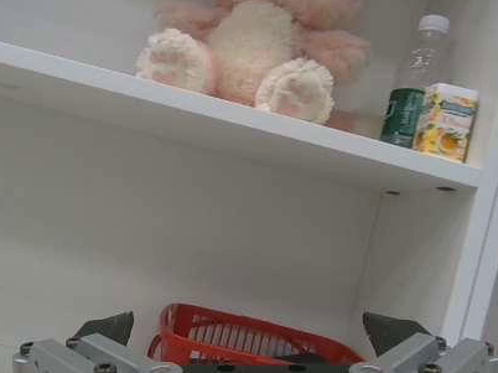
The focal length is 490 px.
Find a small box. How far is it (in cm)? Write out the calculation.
Position in the image: (445, 125)
Edges: (420, 115), (471, 127)
Span in the image = √((471 - 420)² + (127 - 115)²) = 52 px
Physical span ≈ 4.9 cm
Depth = focal length · physical span / span in the image = 490 · 4.9 / 52 = 46.2 cm
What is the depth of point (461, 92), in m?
0.475
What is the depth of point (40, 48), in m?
0.653
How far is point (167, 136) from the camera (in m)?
0.641
